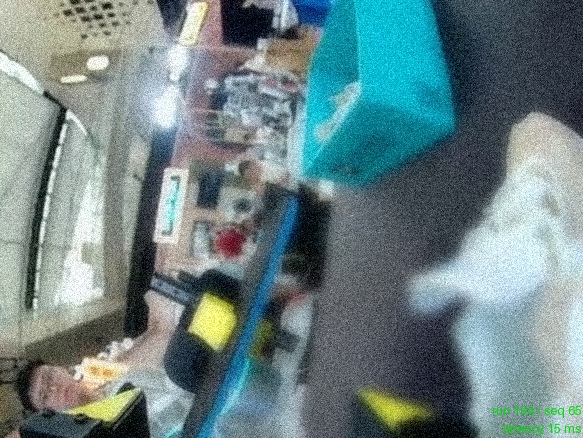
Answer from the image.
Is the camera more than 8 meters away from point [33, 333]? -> No.
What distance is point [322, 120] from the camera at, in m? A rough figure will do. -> 0.7
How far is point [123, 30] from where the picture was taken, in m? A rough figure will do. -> 5.4
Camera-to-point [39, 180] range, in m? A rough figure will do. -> 4.9
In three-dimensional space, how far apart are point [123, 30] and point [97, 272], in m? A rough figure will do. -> 5.5
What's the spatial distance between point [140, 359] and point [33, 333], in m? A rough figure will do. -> 2.3
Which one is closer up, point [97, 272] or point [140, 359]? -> point [140, 359]
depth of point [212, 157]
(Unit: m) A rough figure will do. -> 6.8
